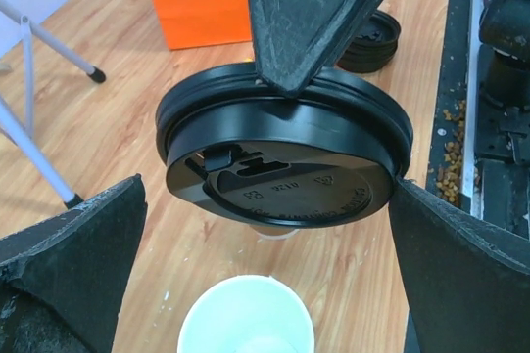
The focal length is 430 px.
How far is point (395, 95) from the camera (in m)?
0.532
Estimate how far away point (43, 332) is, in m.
0.082
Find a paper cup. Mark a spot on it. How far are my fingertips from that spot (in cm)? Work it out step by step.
Where the fingertips would meet: pixel (267, 186), depth: about 14.9 cm
Paper cup: pixel (247, 324), depth: about 32.9 cm
Ahead = object depth - fingertip depth = 32.9 - 14.9 = 18.0 cm
Right of the fingertips: about -1.7 cm
Down from the fingertips: about 12.9 cm
Distance = sqrt(ahead^2 + right^2 + down^2) = sqrt(18.0^2 + (-1.7)^2 + 12.9^2) = 22.2 cm
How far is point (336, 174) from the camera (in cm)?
13.0
